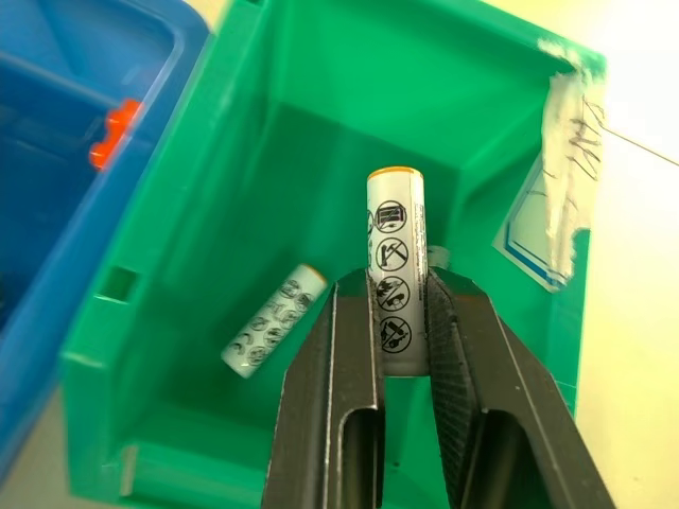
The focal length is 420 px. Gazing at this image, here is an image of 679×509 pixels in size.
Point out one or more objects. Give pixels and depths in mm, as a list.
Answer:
- battery [399, 271]: 92 mm

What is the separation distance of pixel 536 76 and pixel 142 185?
14.1 cm

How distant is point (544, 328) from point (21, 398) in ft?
0.455

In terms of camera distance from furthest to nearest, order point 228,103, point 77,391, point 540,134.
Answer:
point 540,134, point 228,103, point 77,391

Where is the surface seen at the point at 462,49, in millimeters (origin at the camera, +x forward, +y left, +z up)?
(151, -46, 74)

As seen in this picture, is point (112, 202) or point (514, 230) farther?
point (514, 230)

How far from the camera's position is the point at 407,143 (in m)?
0.213

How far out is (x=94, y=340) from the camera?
85mm

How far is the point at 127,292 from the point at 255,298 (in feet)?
0.285

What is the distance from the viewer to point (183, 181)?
0.103 meters

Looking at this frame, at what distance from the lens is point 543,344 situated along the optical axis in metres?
0.123

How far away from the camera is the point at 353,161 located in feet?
0.676

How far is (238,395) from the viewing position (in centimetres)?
16.5

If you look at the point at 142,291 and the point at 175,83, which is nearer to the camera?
the point at 142,291

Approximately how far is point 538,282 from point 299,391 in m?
0.102

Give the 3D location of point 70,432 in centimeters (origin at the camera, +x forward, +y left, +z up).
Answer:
(9.3, 6.0, -4.0)

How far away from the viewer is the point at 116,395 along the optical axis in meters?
0.094

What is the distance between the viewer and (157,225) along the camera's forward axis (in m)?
0.097
